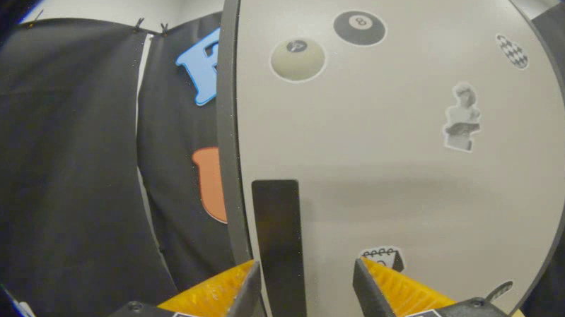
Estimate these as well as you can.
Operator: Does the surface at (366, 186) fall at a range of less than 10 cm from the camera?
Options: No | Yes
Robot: No
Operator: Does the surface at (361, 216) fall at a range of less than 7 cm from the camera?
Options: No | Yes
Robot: No
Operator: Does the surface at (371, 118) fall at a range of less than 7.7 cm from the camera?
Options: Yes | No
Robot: No
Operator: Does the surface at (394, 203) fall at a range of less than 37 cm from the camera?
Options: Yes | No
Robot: Yes
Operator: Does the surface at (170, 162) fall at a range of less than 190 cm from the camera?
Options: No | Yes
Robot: Yes
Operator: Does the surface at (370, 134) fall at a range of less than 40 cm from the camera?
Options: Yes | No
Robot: Yes
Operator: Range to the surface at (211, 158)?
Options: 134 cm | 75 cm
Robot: 75 cm
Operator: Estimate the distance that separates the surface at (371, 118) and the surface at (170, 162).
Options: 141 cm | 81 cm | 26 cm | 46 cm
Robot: 81 cm
